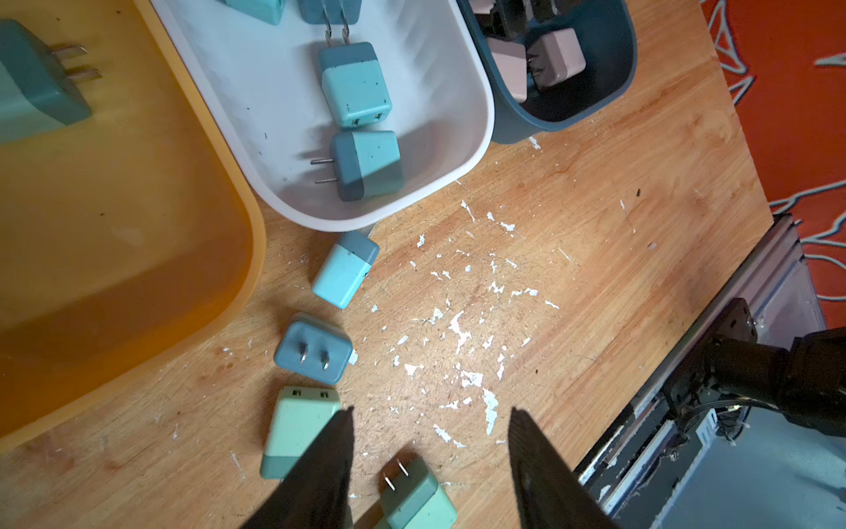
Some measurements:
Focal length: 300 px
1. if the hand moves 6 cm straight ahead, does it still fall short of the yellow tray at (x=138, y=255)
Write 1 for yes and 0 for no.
1
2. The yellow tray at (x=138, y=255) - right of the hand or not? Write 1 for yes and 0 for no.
0
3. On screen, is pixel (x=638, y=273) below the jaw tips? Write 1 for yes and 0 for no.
0
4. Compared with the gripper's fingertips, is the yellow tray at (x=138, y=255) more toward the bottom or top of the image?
top
